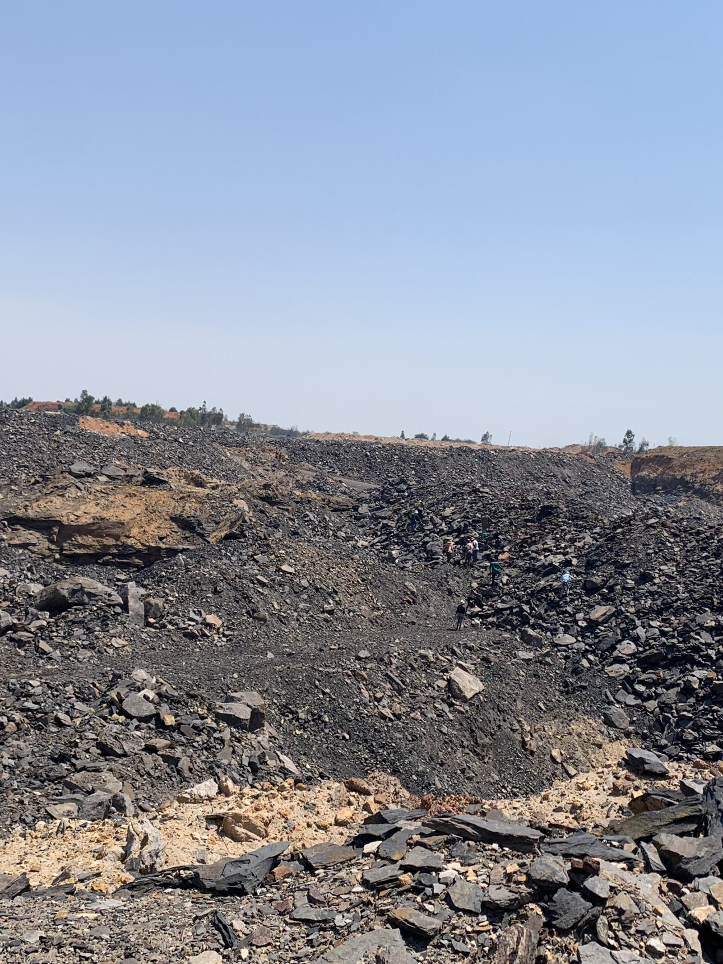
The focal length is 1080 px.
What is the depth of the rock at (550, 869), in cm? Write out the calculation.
Opposite edges: (526, 873), (568, 873)
Real size ~ 19.1 cm
Size in pixels = 568 - 526 = 42 px
Depth = focal length * real size / size in pixels = 1080 * 19.1 / 42 = 491.1 cm
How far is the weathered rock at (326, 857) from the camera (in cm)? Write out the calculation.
Opposite edges: (303, 861), (353, 847)
Real size ~ 24.3 cm
Size in pixels = sqrt((353 - 303)**2 + (861 - 847)**2) = 52 px
Depth = focal length * real size / size in pixels = 1080 * 24.3 / 52 = 504.7 cm
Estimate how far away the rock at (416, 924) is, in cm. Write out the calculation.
Opposite edges: (390, 913), (440, 932)
Real size ~ 21.9 cm
Size in pixels = sqrt((440 - 390)**2 + (932 - 913)**2) = 53 px
Depth = focal length * real size / size in pixels = 1080 * 21.9 / 53 = 446.3 cm
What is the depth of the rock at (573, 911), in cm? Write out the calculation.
Opposite edges: (580, 894), (553, 926)
Real size ~ 16.5 cm
Size in pixels = sqrt((580 - 553)**2 + (926 - 894)**2) = 42 px
Depth = focal length * real size / size in pixels = 1080 * 16.5 / 42 = 424.3 cm
